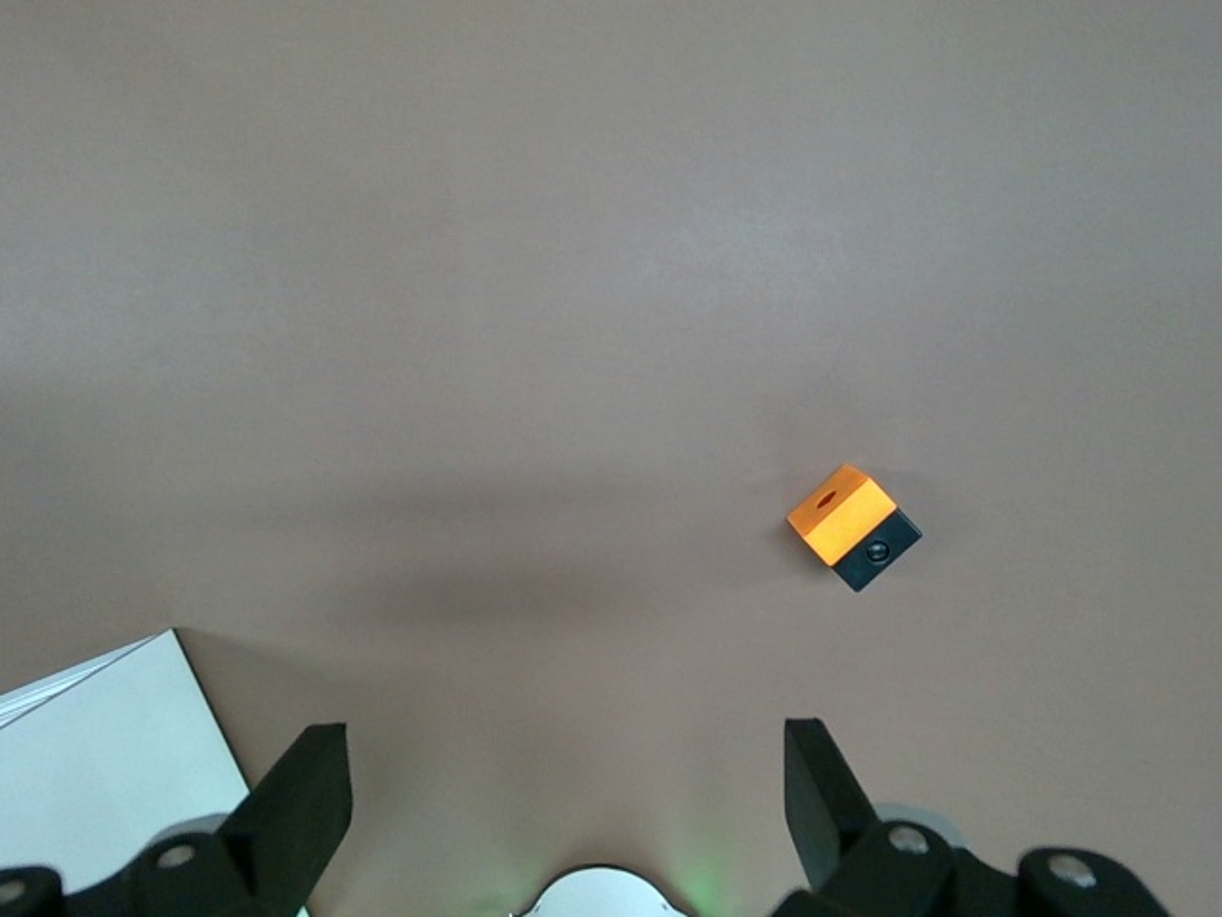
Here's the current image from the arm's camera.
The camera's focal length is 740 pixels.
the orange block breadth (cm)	7.0
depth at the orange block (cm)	58.5
